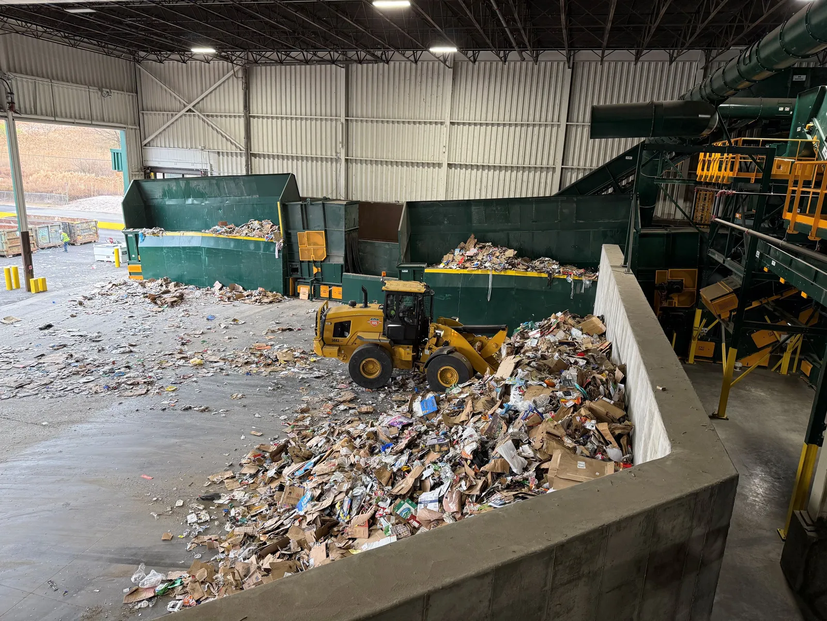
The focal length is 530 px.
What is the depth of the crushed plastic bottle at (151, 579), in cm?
452.7
